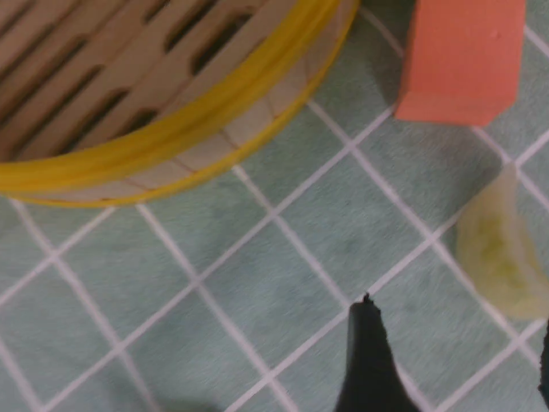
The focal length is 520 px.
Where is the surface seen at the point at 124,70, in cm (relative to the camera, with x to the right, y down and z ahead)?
(-6.4, -5.8, 22.1)

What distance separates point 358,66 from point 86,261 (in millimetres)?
146

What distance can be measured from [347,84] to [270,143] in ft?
0.137

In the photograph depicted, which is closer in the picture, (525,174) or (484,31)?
(484,31)

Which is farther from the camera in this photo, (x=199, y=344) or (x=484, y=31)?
(x=199, y=344)

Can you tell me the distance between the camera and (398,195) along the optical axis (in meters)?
0.216

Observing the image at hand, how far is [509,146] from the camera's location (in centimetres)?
21.5

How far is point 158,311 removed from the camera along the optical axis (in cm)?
21.7

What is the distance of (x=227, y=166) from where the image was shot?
221mm

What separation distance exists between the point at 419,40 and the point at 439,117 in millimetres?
35

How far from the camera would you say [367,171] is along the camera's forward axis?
0.719ft

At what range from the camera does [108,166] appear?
164 mm

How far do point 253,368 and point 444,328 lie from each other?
7.8cm

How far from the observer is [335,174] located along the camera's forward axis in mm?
220

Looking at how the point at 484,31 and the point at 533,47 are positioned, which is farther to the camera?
the point at 533,47

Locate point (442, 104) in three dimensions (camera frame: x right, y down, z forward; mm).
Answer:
(63, -38, 198)

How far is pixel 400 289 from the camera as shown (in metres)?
0.210

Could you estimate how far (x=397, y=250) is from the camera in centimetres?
21.3

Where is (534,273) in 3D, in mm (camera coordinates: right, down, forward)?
(101, 26, 205)

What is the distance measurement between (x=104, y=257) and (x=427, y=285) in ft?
0.446

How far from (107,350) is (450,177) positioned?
16.0cm
